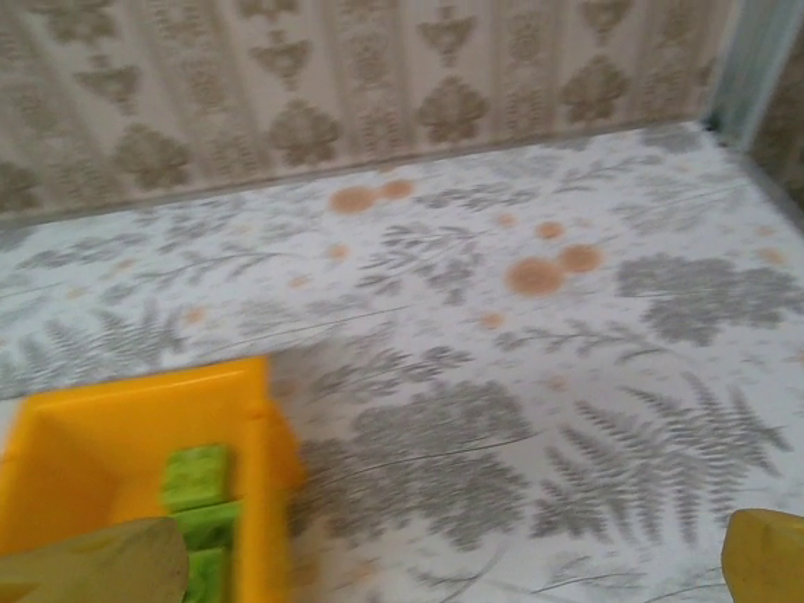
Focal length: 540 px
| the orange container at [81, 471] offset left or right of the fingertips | left by 19.3 centimeters |
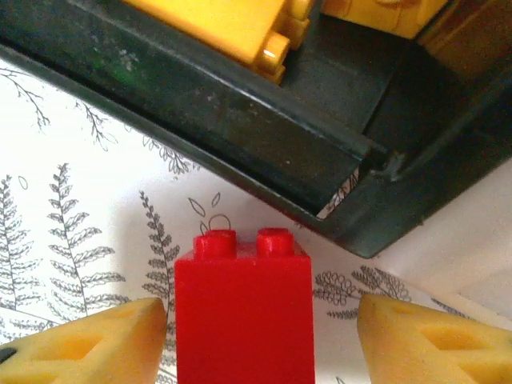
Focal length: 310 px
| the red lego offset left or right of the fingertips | left by 0.4 centimeters |
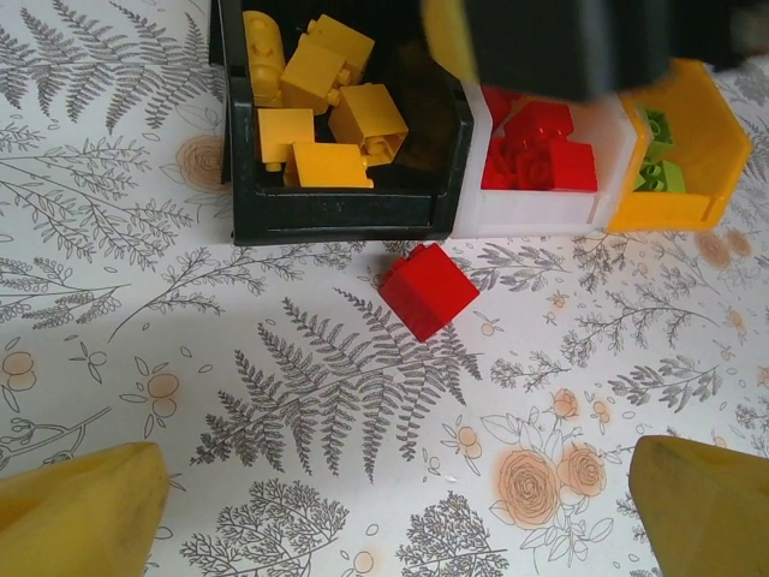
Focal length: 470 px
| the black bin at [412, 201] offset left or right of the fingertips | right by 1.0 centimeters |
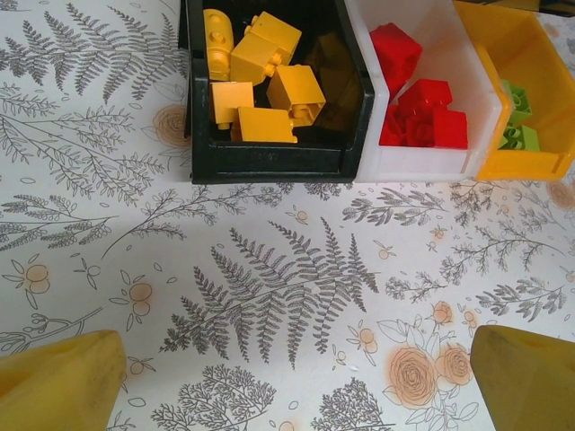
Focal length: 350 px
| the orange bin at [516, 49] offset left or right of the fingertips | right by 24.3 centimeters |
